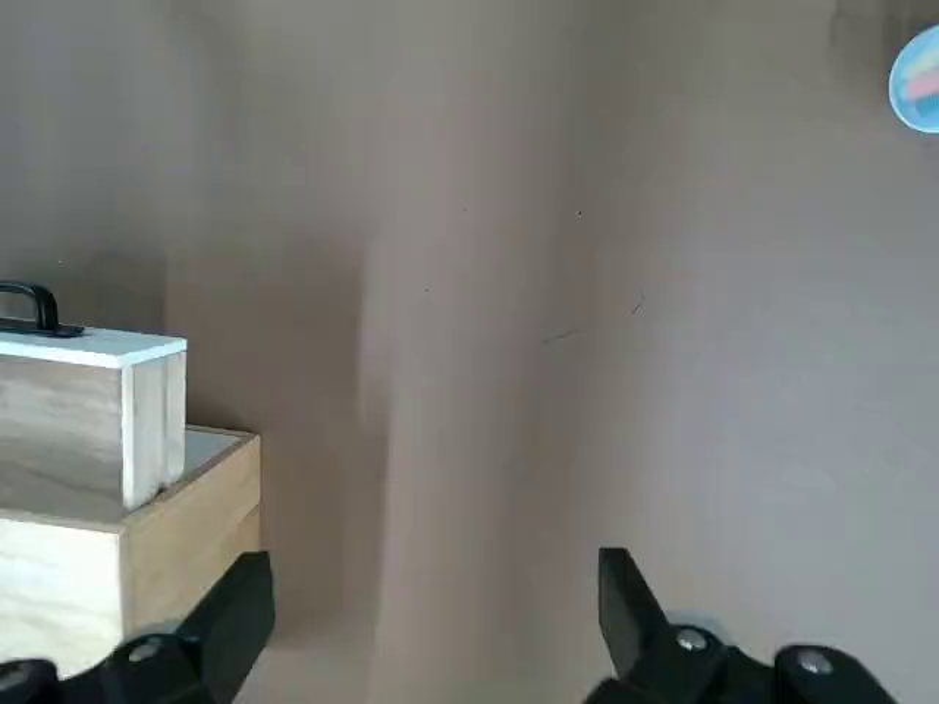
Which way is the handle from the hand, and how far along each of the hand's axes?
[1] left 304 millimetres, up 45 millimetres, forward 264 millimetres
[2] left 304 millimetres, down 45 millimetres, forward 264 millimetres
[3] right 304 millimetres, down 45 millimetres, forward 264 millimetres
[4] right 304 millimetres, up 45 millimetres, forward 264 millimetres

[1]

